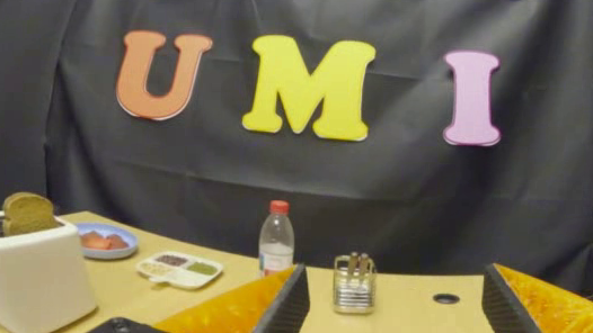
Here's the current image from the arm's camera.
Q1. How far off is the red cap near (280, 208) from the spot at (240, 201)? In centimetres, please.
A1. 39.8

Q2. Please report the distance between the lens and the red cap near (280, 208). In centimetres, please.
A2. 64.7

Q3. Calculate the distance from the spot at (432, 52) to the white divided dish near (179, 269). In centimetres, please.
A3. 92.0

Q4. Report the depth value at the spot at (193, 268). In centimetres, please.
A4. 74.4

Q5. How far is the spot at (432, 52) from where the picture was taken? In centimetres, please.
A5. 92.9

Q6. What is the depth value of the white divided dish near (179, 269)? In centimetres, please.
A6. 72.3

